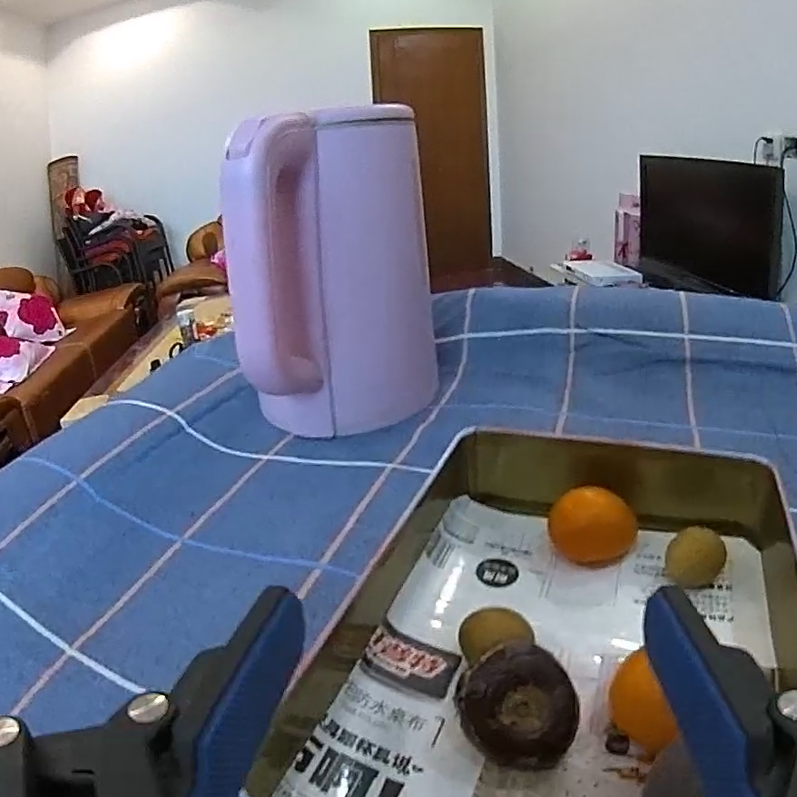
Question: From this vantage point, how far off is the orange at (589, 523)? A rough figure will do. Tell me briefly.
Answer: Looks like 9 in.

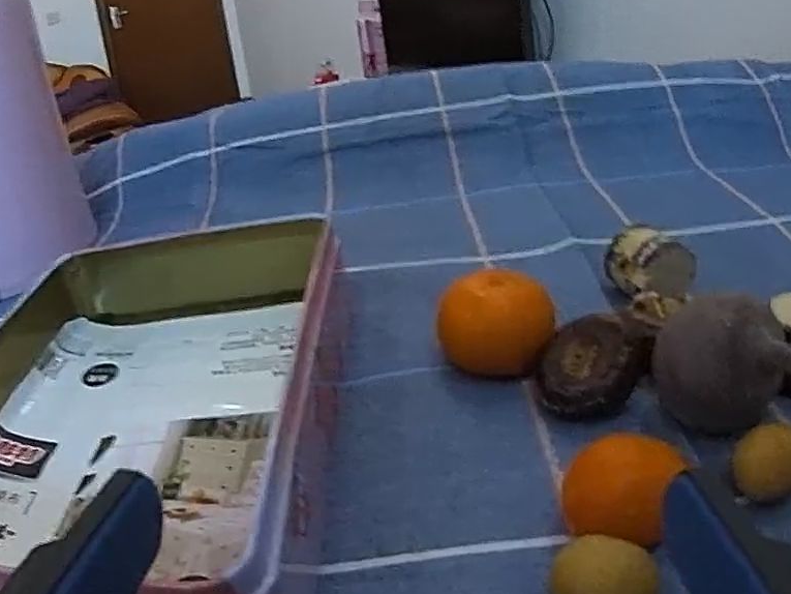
Question: From this vantage point, how far off is the orange at (493, 325)? A rough figure will do. Tell me briefly.
Answer: Looks like 9 in.

